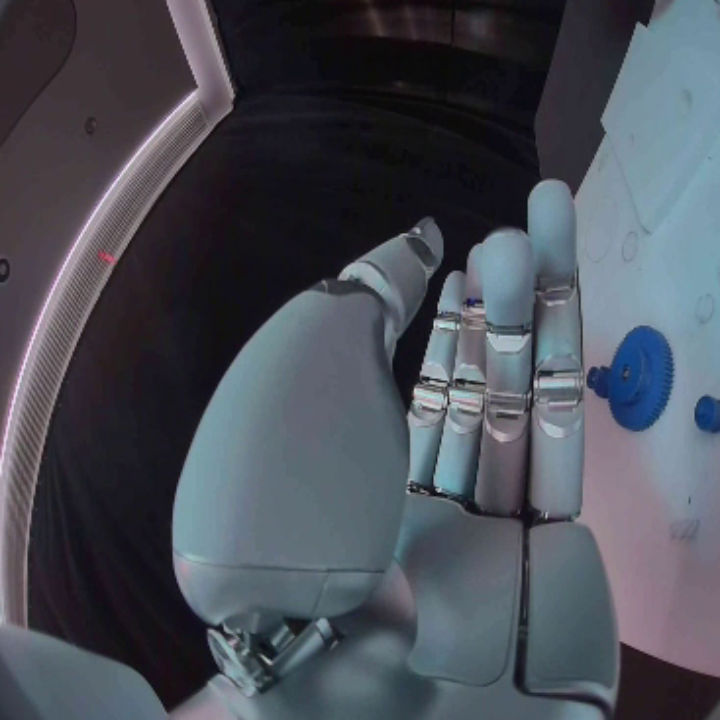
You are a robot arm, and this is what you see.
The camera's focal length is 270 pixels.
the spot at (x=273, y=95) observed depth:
1107 mm
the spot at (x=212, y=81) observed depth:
989 mm
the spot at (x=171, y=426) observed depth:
687 mm
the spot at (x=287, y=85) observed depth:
1057 mm
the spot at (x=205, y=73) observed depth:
934 mm
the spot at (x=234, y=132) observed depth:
1056 mm
